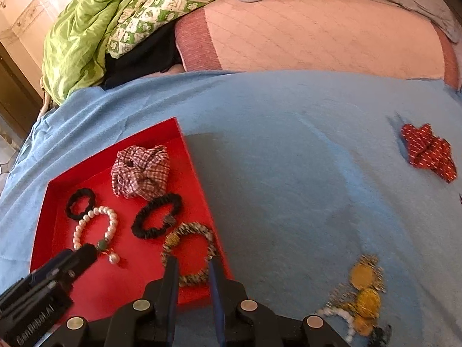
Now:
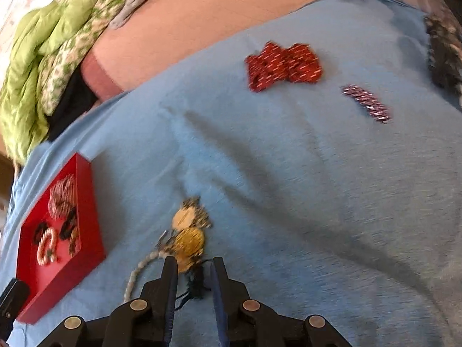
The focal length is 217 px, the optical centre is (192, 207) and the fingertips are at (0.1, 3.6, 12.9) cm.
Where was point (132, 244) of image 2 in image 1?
[295, 290]
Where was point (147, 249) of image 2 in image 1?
[318, 302]
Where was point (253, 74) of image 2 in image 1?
[416, 149]
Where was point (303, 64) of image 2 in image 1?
[449, 165]
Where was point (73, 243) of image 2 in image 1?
[171, 253]
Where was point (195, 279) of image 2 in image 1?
[375, 341]
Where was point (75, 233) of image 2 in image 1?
[174, 238]
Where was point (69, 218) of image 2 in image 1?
[154, 208]
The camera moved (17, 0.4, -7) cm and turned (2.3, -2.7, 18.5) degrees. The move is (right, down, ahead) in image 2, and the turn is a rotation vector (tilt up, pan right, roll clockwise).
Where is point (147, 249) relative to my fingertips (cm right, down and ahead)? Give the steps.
In image 1: (318, 302)
Lens distortion: too large to triangulate
Depth by eye ~ 20.4 cm
Right of the camera ~ -4.3 cm
Down from the camera ~ 4.1 cm
Offset = (right, down, depth) - fingertips = (-4.3, 4.1, 20.4) - (0.1, 3.6, 12.9) = (-4.4, 0.5, 7.5) cm
If I closed now, would that point be between the fingertips? no
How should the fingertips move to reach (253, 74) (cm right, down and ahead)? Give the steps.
In image 1: (416, 149)
Lens distortion: too large to triangulate
Depth by eye ~ 20.7 cm
Right of the camera ~ 7.0 cm
Down from the camera ~ -15.1 cm
Offset = (right, down, depth) - fingertips = (7.0, -15.1, 20.7) - (0.1, 3.6, 12.9) = (6.9, -18.7, 7.8) cm
If I closed now, would that point be between the fingertips? no
